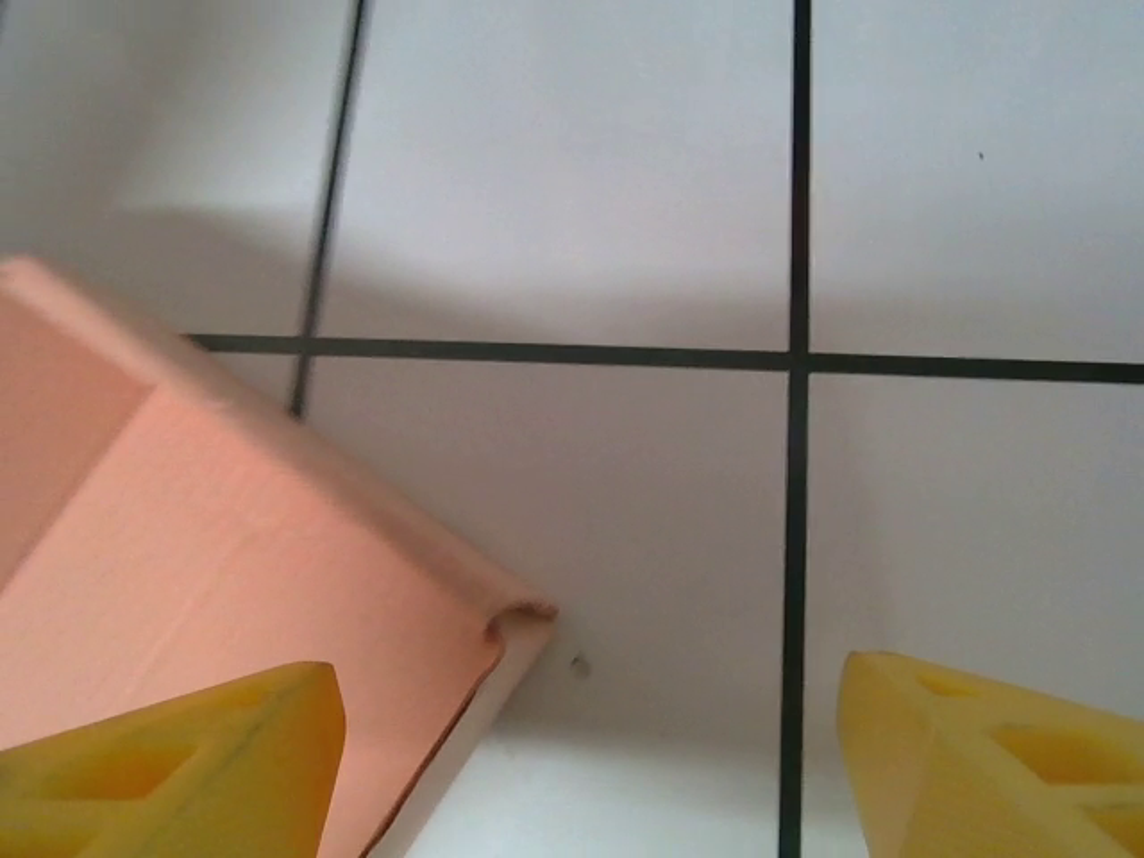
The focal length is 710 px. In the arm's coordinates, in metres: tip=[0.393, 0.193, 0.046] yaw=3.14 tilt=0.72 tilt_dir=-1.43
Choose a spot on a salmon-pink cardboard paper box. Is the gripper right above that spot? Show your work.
Salmon-pink cardboard paper box: at (192, 544)
Spot straight below the gripper: (611, 675)
Gap right in the image ~ -0.085 m
Gap up in the image ~ 0.026 m
Image right, in the arm's axes = (cos(yaw), sin(yaw)) = (cos(3.14), sin(3.14)) = (-1.000, 0.002)
Image up, in the arm's axes = (-sin(yaw), cos(yaw)) = (-0.002, -1.000)
Move = gap right * image right + gap up * image up = -0.085 * (-1.000, 0.002) + 0.026 * (-0.002, -1.000) = (0.085, -0.026) m
Target = tip + move = (0.393, 0.193) + (0.085, -0.026) = (0.478, 0.167) m
Distance to move = sqrt(0.085**2 + (-0.026)**2) = 0.089 m
Lined up (within 0.02 m)? 0.089 >= 0.02, so no
